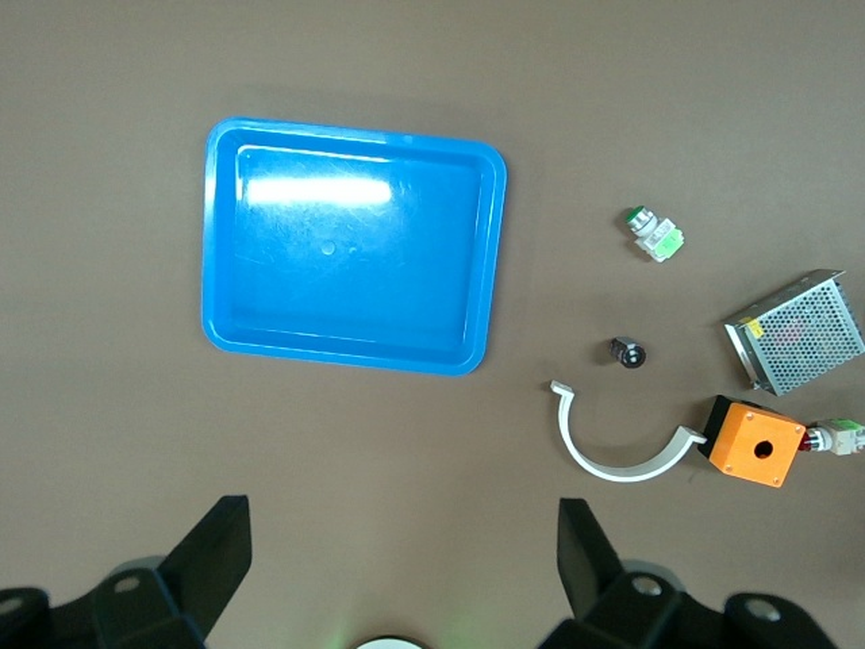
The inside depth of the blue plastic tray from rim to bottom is 2.7 centimetres.
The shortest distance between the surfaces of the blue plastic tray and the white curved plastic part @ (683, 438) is 8.8 centimetres.
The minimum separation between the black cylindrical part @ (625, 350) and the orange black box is 12.1 centimetres.
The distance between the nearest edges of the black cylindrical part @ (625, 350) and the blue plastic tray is 14.4 centimetres.
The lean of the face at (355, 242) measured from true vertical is 90 deg.
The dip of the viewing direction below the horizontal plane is 80 deg.
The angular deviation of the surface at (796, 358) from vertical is 88 deg.
